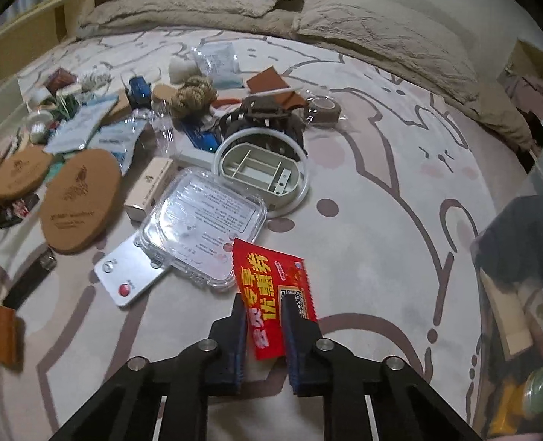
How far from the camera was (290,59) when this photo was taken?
1.358ft

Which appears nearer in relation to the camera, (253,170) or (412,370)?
(412,370)

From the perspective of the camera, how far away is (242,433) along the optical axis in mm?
92

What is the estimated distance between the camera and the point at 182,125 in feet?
0.765

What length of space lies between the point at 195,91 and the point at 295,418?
1.017ft

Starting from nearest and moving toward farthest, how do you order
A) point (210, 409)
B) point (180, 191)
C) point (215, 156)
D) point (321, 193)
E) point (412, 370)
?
point (412, 370) < point (210, 409) < point (180, 191) < point (215, 156) < point (321, 193)

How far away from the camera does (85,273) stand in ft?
0.422

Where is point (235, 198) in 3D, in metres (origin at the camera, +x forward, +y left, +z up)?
(0.171, 0.027, 0.016)

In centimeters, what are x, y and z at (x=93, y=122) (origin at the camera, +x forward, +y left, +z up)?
(18.2, 19.2, 11.4)

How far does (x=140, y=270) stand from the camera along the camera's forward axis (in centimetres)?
13.6

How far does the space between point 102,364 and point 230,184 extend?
0.524ft

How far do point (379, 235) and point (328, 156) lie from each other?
0.102 m

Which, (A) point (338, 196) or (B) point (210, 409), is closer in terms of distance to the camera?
(B) point (210, 409)

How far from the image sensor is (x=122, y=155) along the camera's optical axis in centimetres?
16.8

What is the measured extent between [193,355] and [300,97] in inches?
10.80

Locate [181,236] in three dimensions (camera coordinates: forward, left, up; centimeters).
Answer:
(14.8, 6.0, -1.0)

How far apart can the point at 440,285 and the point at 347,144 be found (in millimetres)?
189

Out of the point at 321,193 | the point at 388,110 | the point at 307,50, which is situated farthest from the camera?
the point at 307,50

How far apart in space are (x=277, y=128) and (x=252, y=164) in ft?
0.147

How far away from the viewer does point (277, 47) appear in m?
0.457

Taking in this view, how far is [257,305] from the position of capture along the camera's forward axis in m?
0.111

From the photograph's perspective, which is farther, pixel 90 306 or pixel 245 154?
pixel 245 154

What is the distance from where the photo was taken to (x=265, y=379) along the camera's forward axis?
114mm
